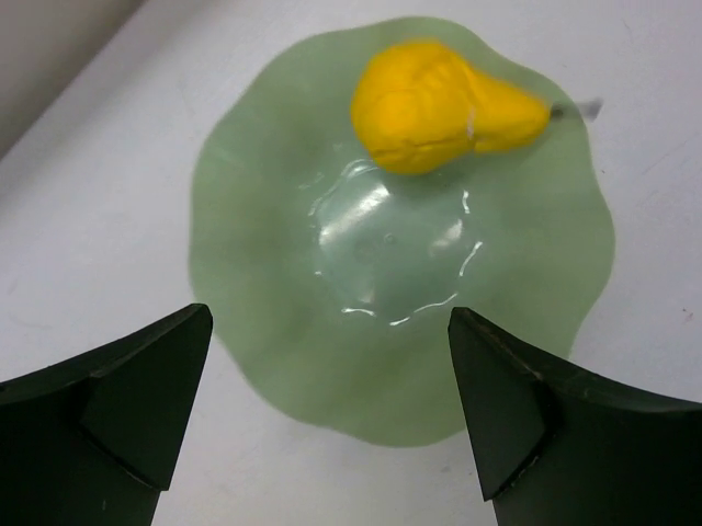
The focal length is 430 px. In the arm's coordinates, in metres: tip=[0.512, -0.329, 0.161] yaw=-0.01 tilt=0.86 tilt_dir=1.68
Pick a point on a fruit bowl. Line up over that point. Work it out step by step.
Fruit bowl: pixel (247, 274)
Spot straight below the gripper: (365, 286)
Offset right in the picture ≈ -0.069 m
Offset up in the picture ≈ 0.008 m
Picture right, in the arm's axes = (cos(yaw), sin(yaw)) = (cos(-0.01), sin(-0.01)) = (1.000, -0.010)
Picture up, in the arm's axes = (-sin(yaw), cos(yaw)) = (0.010, 1.000)
Move = offset right · picture right + offset up · picture up = -0.069 · (1.000, -0.010) + 0.008 · (0.010, 1.000) = (-0.069, 0.009) m
New position = tip + move = (0.512, -0.329) + (-0.069, 0.009) = (0.443, -0.320) m
Distance to move = √((-0.069)² + 0.009²) = 0.070 m
Lined up to begin with (within 0.02 m)? 0.070 ≥ 0.02, so no
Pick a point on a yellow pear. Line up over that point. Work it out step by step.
Yellow pear: pixel (439, 104)
Spot straight below the gripper: (365, 286)
Offset right in the picture ≈ 0.042 m
Offset up in the picture ≈ 0.089 m
Picture right, in the arm's axes = (cos(yaw), sin(yaw)) = (cos(-0.01), sin(-0.01)) = (1.000, -0.010)
Picture up, in the arm's axes = (-sin(yaw), cos(yaw)) = (0.010, 1.000)
Move = offset right · picture right + offset up · picture up = 0.042 · (1.000, -0.010) + 0.089 · (0.010, 1.000) = (0.043, 0.089) m
New position = tip + move = (0.512, -0.329) + (0.043, 0.089) = (0.555, -0.240) m
Distance to move = √(0.043² + 0.089²) = 0.099 m
Lined up to begin with (within 0.02 m)? 0.099 ≥ 0.02, so no
